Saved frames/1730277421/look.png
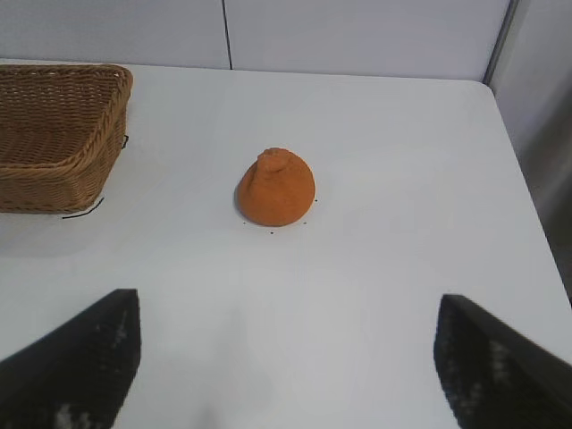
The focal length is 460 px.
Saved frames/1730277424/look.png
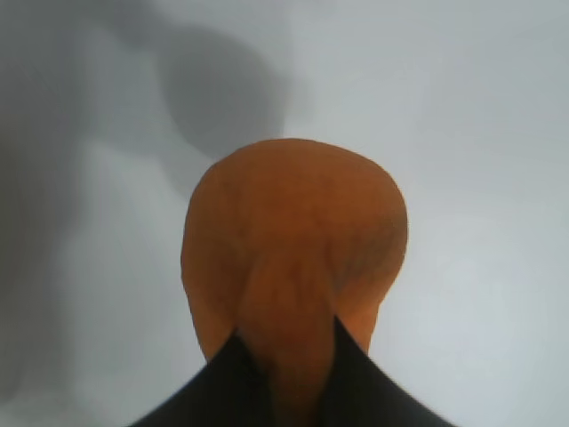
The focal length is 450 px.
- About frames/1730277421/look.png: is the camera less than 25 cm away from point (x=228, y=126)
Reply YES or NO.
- NO
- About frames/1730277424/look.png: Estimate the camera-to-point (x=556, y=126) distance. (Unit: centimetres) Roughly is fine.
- It's roughly 27 cm from the lens.
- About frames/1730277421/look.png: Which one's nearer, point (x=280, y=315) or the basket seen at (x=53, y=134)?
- Point (x=280, y=315) is nearer the lens.
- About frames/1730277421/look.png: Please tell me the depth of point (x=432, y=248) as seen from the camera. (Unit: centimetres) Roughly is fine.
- It's about 45 cm away.
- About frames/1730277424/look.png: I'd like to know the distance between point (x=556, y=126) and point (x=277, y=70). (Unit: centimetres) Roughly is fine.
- ~17 cm
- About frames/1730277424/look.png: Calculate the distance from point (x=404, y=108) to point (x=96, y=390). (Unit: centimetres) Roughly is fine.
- roughly 28 cm
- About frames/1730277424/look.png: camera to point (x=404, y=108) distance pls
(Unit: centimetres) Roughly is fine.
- The depth is 28 cm.
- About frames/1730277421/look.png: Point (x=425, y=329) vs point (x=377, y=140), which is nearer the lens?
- That's point (x=425, y=329).
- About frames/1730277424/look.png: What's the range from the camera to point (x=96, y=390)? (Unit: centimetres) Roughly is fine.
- Around 31 cm.
